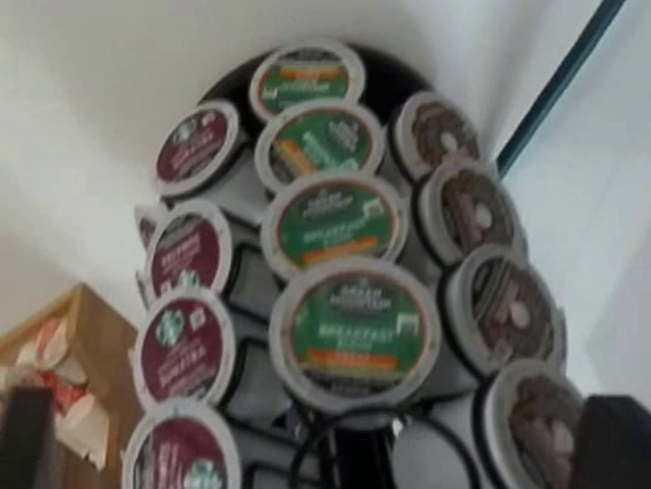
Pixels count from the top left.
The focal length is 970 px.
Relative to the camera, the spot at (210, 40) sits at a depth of 48 centimetres.
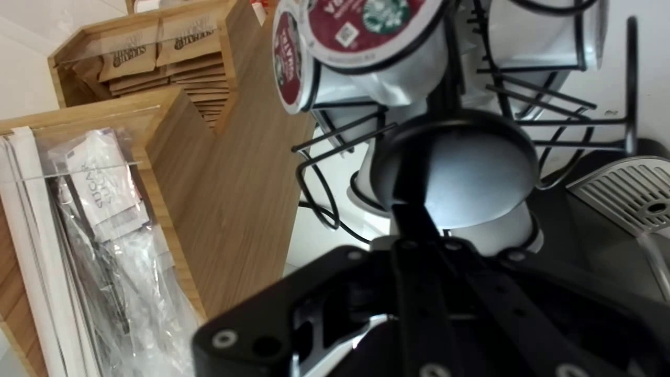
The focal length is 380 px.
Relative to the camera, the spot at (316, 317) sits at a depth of 10 centimetres.
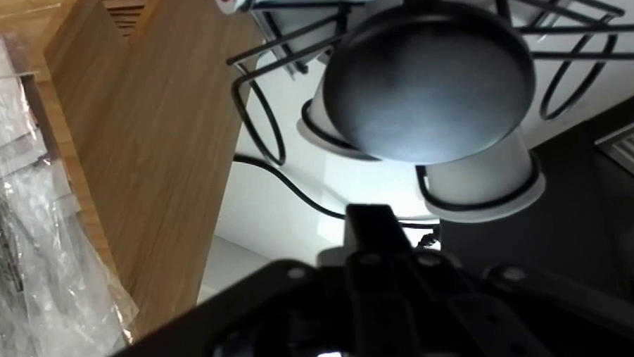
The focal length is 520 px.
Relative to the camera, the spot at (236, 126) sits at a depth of 40 centimetres.
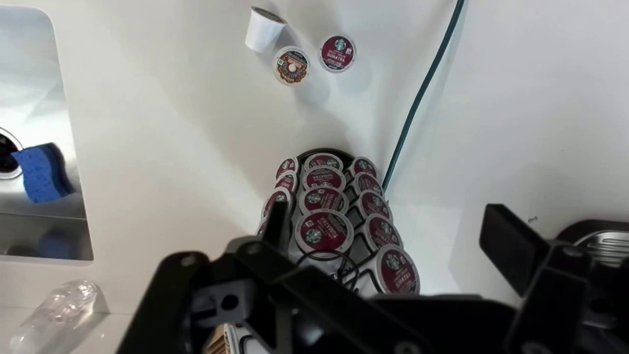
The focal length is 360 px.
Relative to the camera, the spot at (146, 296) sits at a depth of 9 centimetres.
